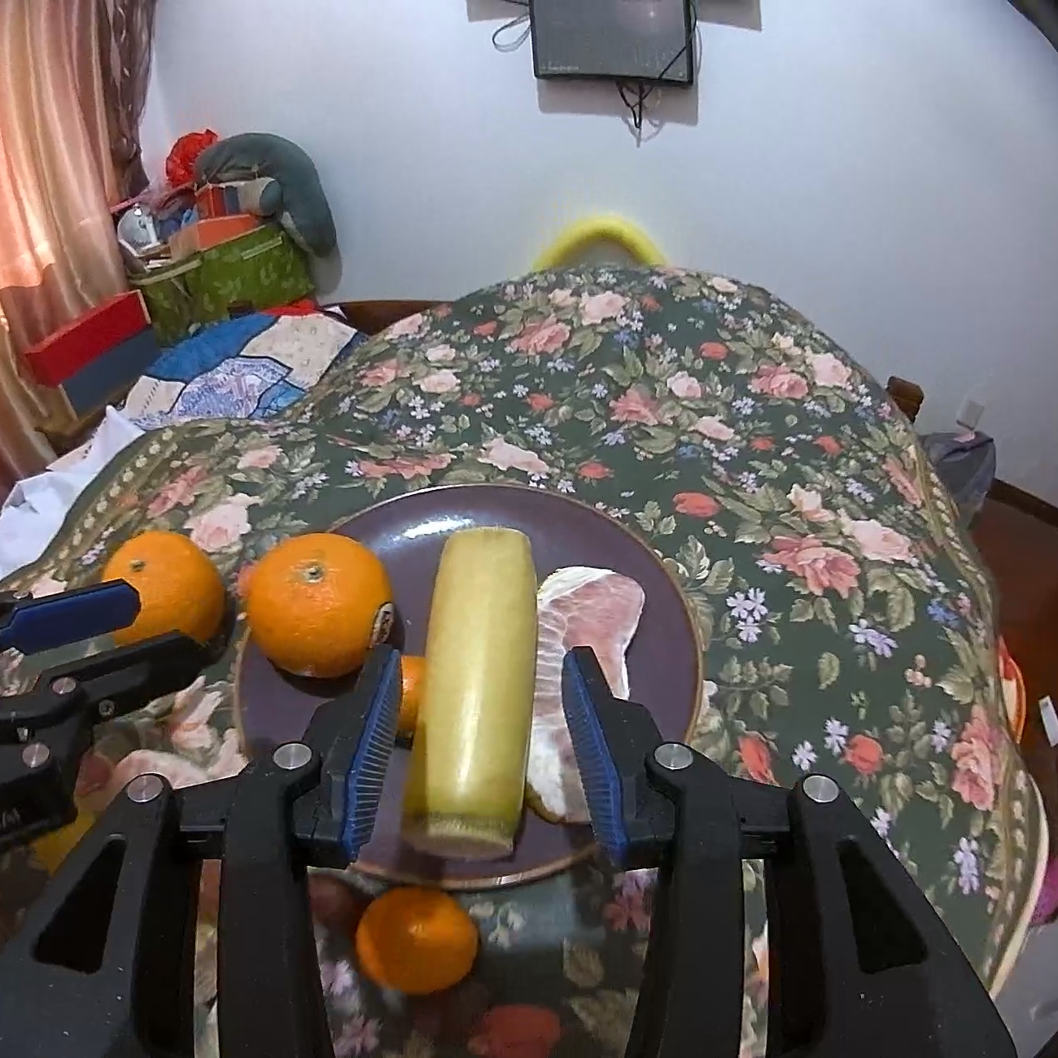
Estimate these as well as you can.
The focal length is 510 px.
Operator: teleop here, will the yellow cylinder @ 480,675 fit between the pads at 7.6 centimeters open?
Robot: yes
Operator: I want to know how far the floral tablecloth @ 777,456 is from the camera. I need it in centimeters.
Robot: 32.8
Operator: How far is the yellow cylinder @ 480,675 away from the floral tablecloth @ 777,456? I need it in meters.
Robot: 0.306
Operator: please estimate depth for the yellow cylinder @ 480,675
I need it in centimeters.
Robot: 14.9
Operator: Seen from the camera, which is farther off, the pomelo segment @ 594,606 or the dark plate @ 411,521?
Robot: dark plate
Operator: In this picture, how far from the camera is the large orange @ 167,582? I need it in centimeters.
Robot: 19.4
